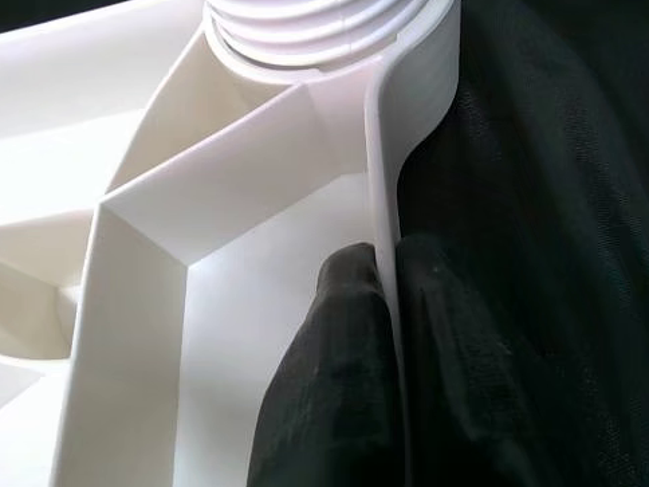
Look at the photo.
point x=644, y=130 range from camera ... 5 inches
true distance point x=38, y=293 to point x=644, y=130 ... 6 inches
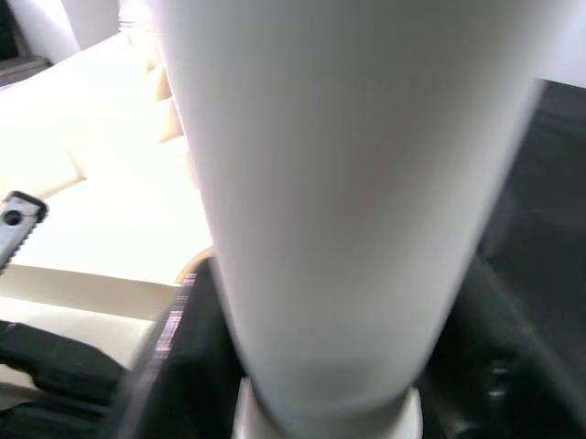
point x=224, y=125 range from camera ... 2 inches
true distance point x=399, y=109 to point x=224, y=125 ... 1 inch
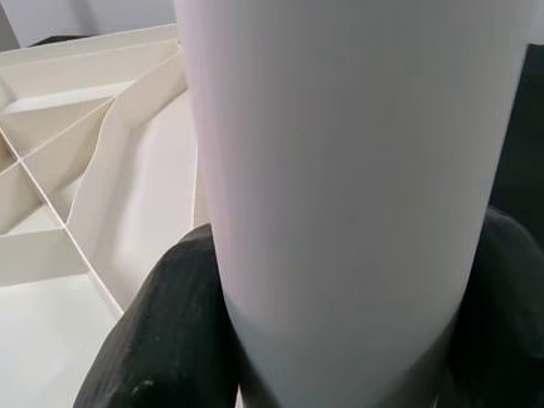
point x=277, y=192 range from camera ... 2 inches
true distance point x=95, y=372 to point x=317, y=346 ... 1 inch
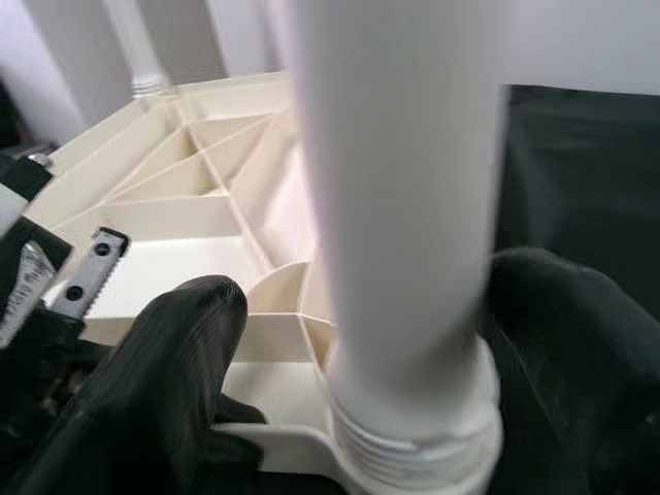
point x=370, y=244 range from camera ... 3 inches
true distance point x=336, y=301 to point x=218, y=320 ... 1 inch
